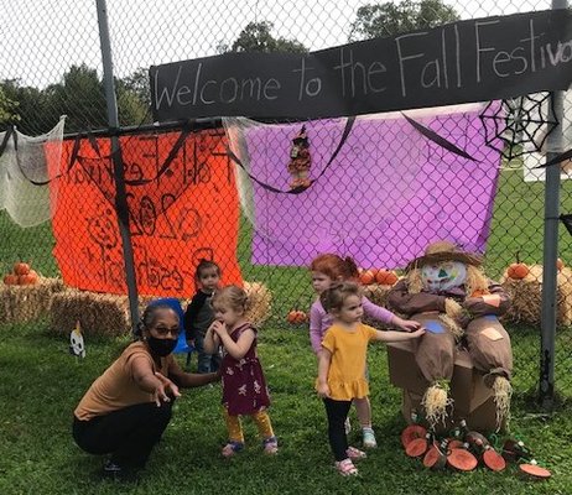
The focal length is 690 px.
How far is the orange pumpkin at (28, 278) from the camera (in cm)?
729.3
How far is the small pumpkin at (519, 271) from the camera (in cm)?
633.6
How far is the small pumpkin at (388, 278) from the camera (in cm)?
672.7
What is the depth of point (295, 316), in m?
6.500
